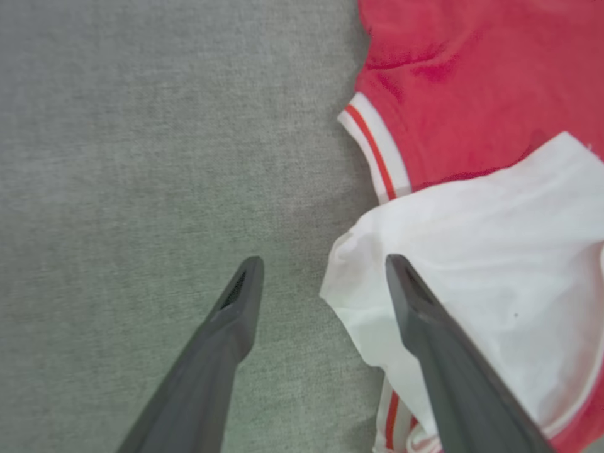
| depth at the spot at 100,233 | 0.131 m |
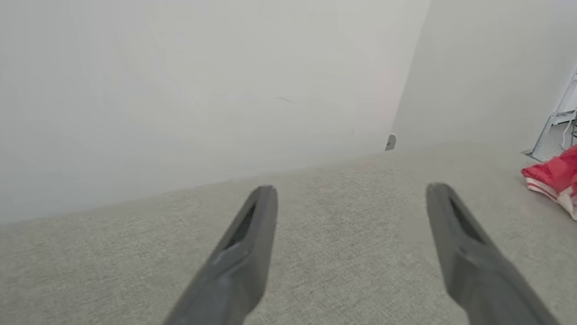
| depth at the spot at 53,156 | 0.384 m |
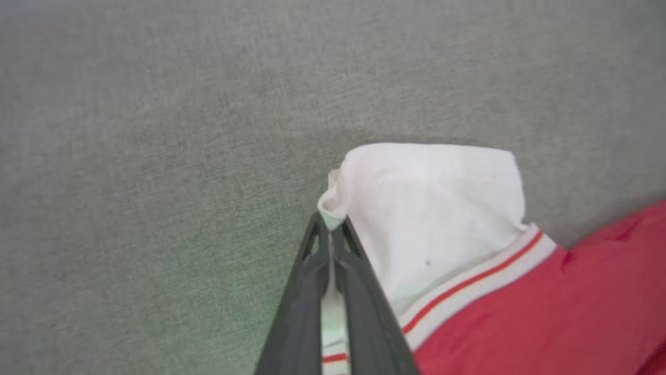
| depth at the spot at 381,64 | 0.138 m |
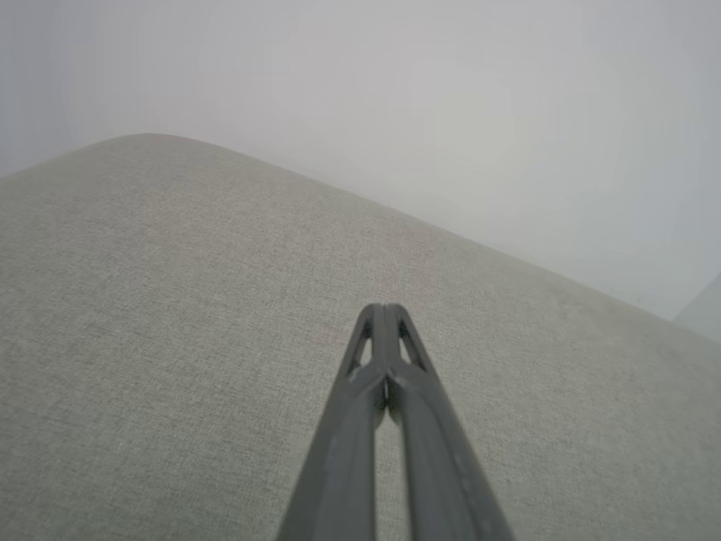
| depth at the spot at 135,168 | 0.374 m |
